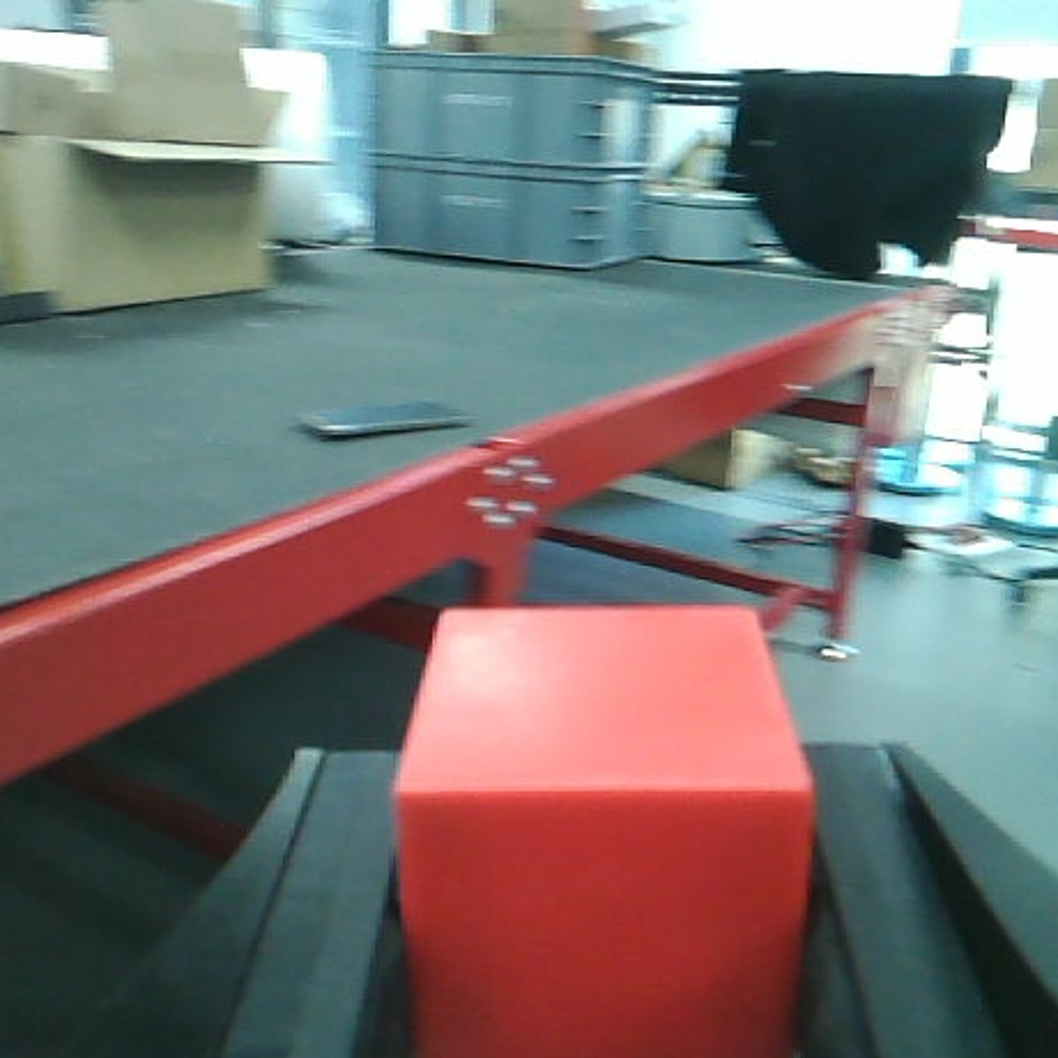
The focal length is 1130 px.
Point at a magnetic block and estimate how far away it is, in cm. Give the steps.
Location: (606, 792)
Edges: (402, 857), (811, 852)
Size in pixels = √((811 − 402)² + (857 − 852)²) = 409 px
Actual size ≈ 3.6 cm
Distance = focal length × actual size / size in pixels = 1130 × 3.6 / 409 = 9.9 cm
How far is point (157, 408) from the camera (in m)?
1.070
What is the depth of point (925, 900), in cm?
9.3
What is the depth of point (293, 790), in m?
0.104
